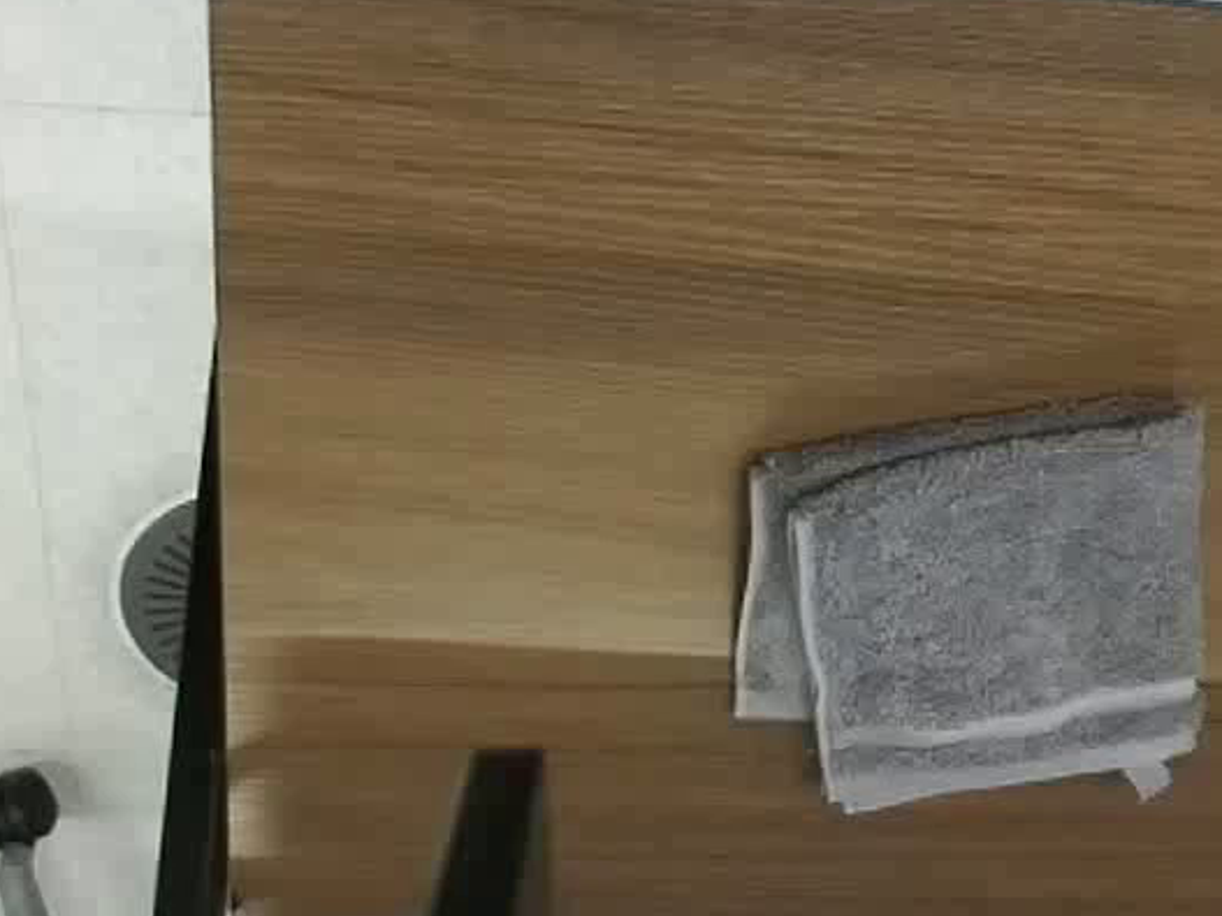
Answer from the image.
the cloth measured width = 19.8 centimetres
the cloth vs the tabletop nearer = the tabletop
